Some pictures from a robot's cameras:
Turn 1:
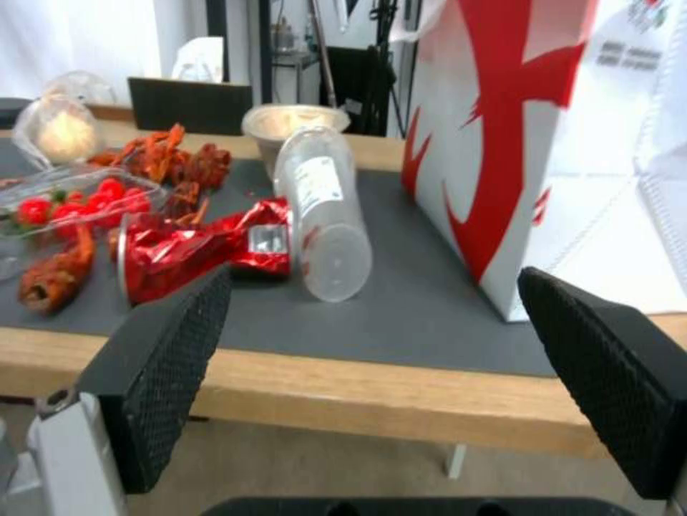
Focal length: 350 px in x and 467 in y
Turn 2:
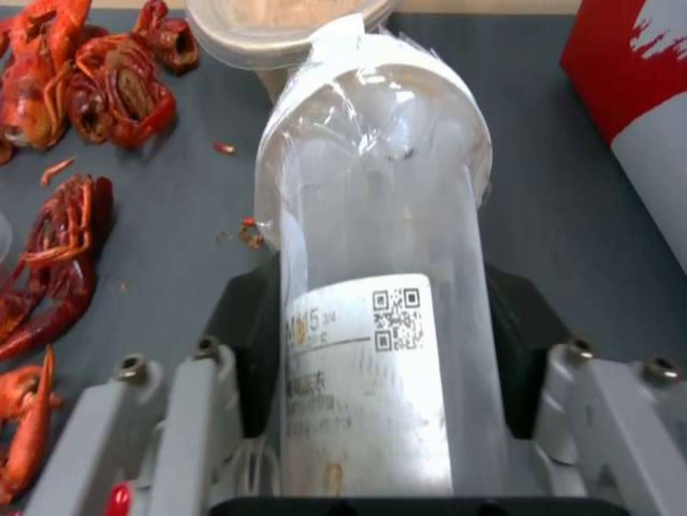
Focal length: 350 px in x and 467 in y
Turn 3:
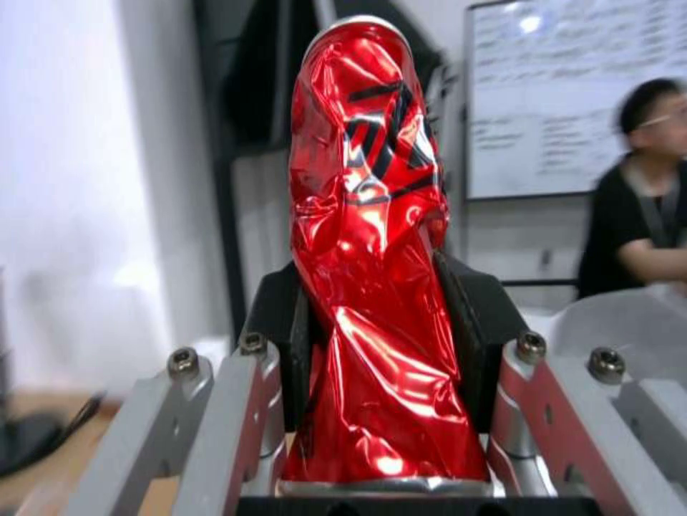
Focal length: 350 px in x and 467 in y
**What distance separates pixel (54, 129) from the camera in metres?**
0.696

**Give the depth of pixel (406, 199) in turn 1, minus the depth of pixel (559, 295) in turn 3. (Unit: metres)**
-2.064

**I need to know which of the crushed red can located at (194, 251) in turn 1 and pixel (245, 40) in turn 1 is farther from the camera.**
pixel (245, 40) in turn 1

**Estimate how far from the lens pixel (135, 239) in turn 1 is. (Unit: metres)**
0.266

